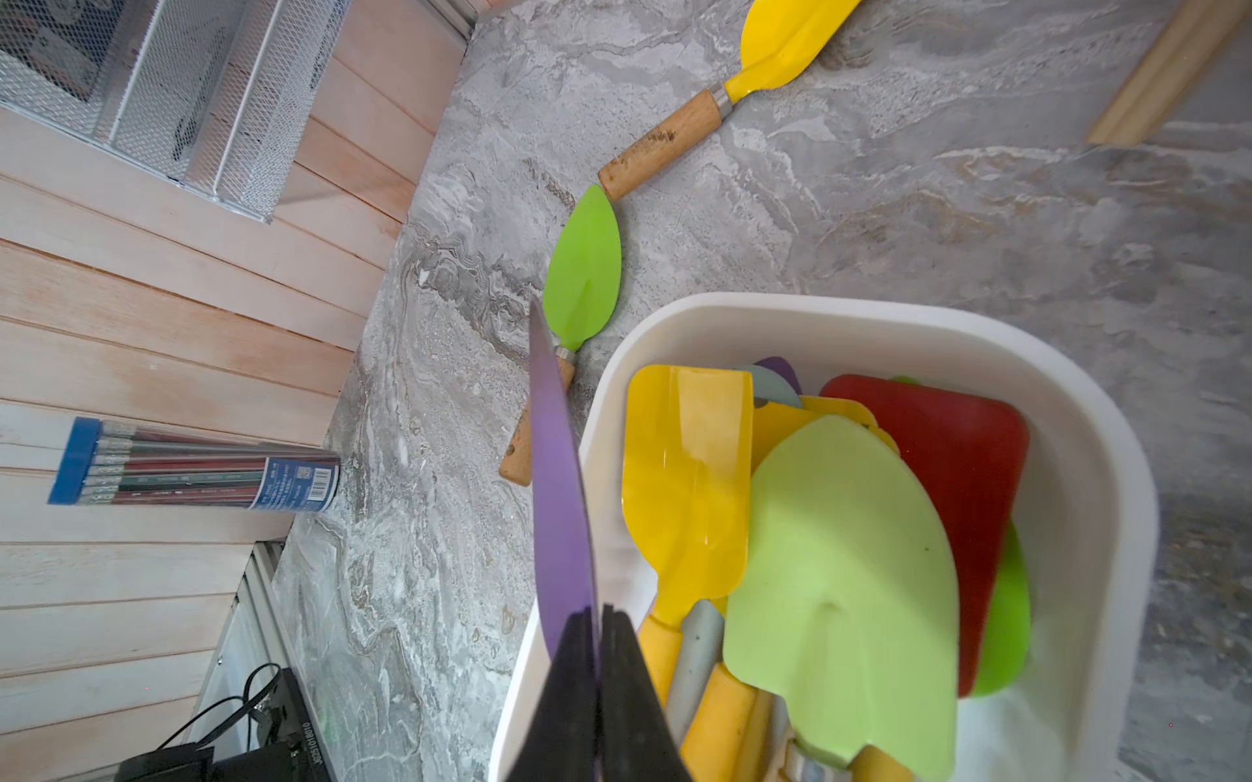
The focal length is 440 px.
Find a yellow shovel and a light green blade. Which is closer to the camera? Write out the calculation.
Yellow shovel: at (688, 408), depth ≈ 17.8 cm
Light green blade: at (584, 270), depth ≈ 30.7 cm
Comparison: 17.8 < 30.7
Closer to the camera: yellow shovel
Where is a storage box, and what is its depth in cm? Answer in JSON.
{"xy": [1093, 451], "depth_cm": 10.6}
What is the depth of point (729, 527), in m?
0.167
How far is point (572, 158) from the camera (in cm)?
35.9
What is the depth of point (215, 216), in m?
0.482
